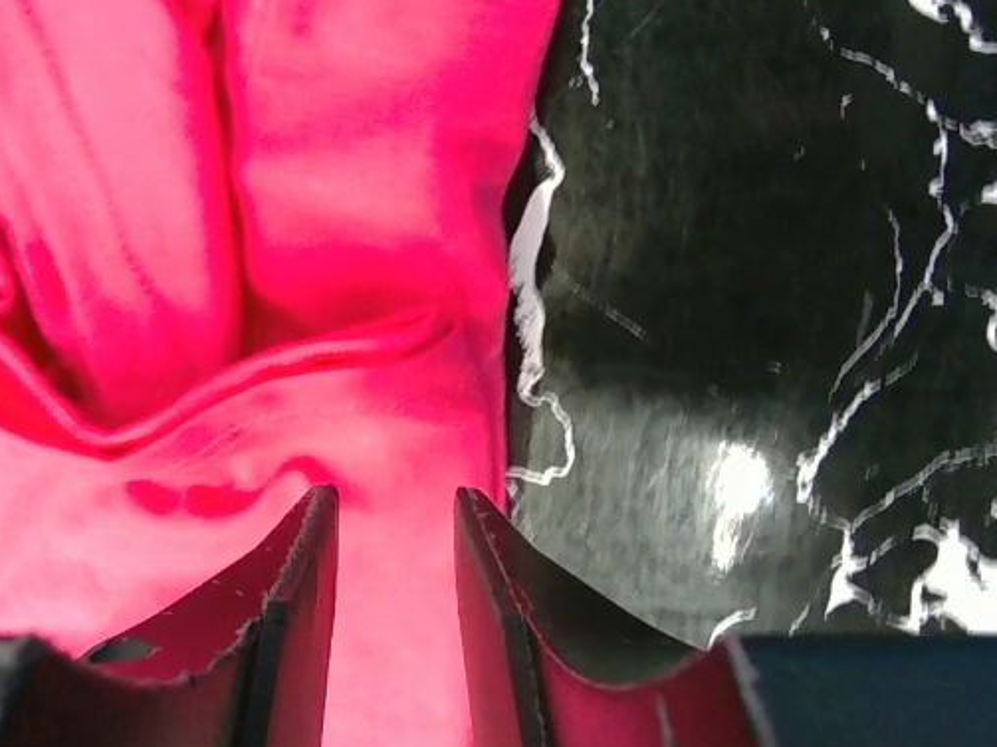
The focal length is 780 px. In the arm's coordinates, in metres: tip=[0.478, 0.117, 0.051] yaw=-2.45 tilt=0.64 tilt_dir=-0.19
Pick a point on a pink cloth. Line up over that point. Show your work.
Pink cloth: at (159, 238)
Where the gripper would land: (447, 444)
Gap right in the image ≈ -0.066 m
Gap up in the image ≈ 0.043 m
Image right, in the arm's axes = (cos(yaw), sin(yaw)) = (cos(-2.45), sin(-2.45)) = (-0.770, -0.638)
Image up, in the arm's axes = (-sin(yaw), cos(yaw)) = (0.638, -0.770)
Move = gap right * image right + gap up * image up = -0.066 * (-0.770, -0.638) + 0.043 * (0.638, -0.770) = (0.078, 0.009) m
Goal = tip + move = (0.478, 0.117) + (0.078, 0.009) = (0.556, 0.126) m
Length of the move = sqrt(0.078^2 + 0.009^2) = 0.079 m
Lined up to begin with (within 0.02 m)? 0.079 >= 0.02, so no
